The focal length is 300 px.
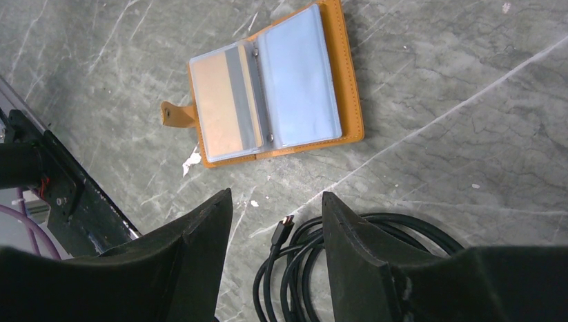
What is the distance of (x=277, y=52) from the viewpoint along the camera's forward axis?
0.228 meters

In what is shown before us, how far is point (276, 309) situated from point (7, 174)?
39.3 centimetres

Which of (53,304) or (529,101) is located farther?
(529,101)

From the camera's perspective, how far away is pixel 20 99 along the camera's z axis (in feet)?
1.534

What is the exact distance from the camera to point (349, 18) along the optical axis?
217 millimetres

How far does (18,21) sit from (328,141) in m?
0.521

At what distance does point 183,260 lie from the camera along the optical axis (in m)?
0.079

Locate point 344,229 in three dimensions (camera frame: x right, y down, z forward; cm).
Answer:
(1.9, 2.1, 9.2)

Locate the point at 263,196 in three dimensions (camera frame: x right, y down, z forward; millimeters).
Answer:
(-18, 32, 267)

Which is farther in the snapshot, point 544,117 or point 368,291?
point 544,117

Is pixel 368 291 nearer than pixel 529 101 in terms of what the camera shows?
Yes

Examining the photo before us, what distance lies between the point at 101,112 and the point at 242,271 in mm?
262

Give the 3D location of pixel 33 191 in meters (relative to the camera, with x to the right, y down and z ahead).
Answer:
(-0.380, 0.047, 0.454)

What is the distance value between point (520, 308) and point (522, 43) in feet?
0.662

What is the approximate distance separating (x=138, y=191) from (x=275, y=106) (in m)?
0.214

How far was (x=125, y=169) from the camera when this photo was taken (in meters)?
0.359

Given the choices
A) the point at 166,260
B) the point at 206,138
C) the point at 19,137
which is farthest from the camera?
the point at 19,137

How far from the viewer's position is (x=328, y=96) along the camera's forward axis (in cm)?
20.7

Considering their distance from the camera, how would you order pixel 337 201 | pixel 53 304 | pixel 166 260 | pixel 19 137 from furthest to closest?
1. pixel 19 137
2. pixel 337 201
3. pixel 166 260
4. pixel 53 304

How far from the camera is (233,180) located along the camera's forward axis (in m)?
0.282

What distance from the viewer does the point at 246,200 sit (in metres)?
0.277

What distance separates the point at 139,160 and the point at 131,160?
0.014 metres

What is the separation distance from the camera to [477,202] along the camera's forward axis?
0.190 m
